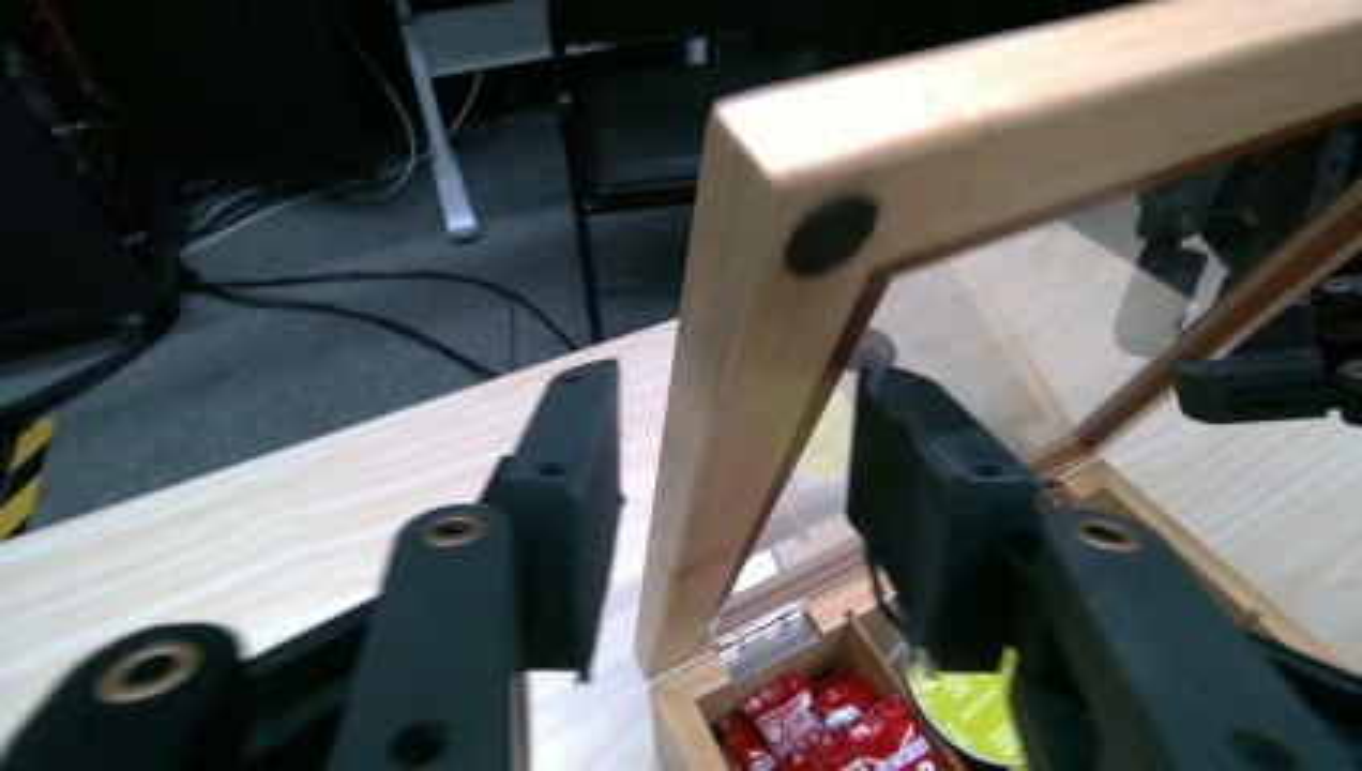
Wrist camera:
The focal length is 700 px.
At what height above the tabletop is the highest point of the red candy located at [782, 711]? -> 6.0 centimetres.
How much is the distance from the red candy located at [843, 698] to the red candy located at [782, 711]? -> 2.3 centimetres.
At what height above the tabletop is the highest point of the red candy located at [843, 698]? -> 6.3 centimetres.
